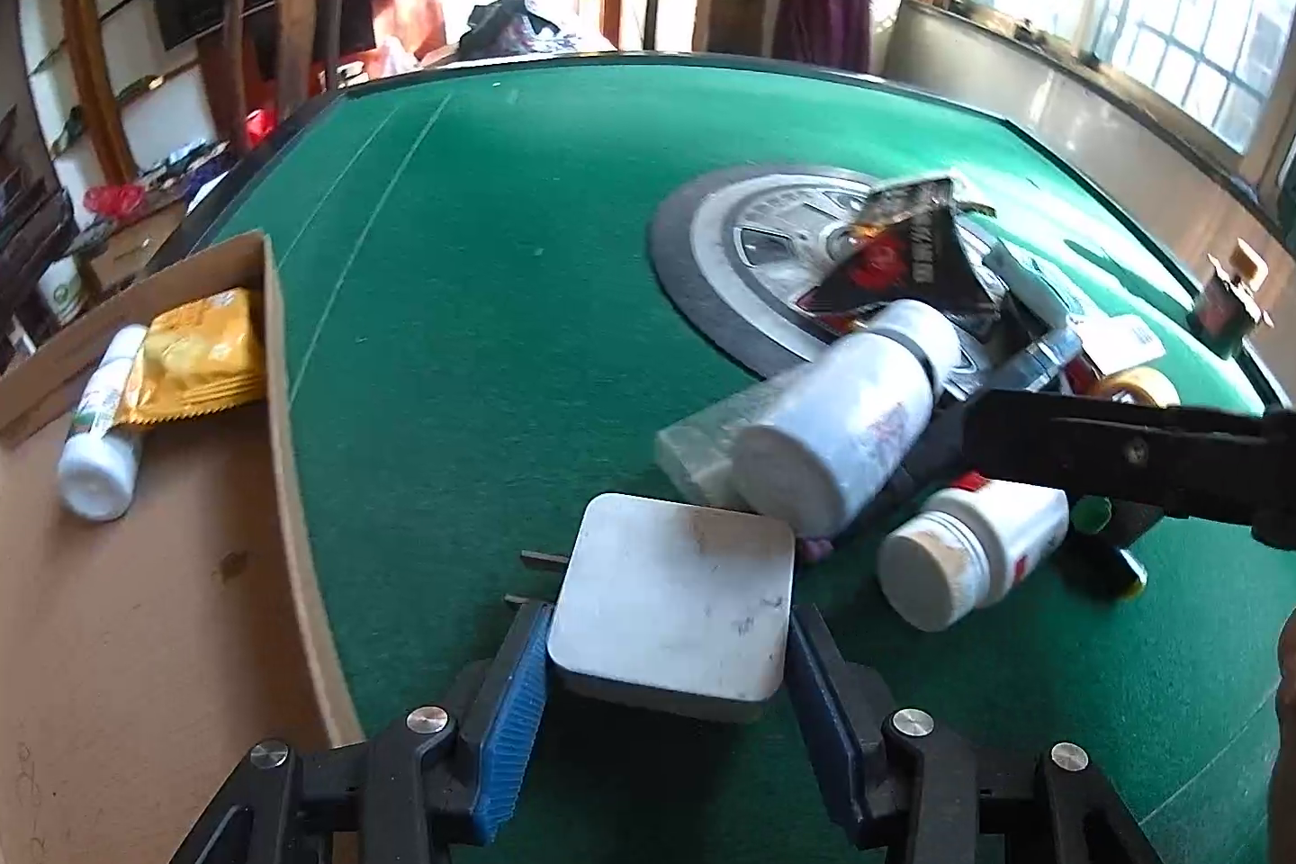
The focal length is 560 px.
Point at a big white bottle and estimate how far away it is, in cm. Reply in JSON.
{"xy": [845, 429], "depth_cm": 12.3}
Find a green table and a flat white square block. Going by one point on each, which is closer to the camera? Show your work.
Green table: at (512, 276), depth ≈ 22.0 cm
Flat white square block: at (674, 600), depth ≈ 11.3 cm
Comparison: 11.3 < 22.0
Closer: flat white square block
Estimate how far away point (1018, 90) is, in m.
1.060
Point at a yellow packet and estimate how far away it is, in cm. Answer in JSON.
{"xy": [197, 357], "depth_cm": 14.0}
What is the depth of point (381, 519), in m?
0.152
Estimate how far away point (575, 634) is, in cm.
10.8
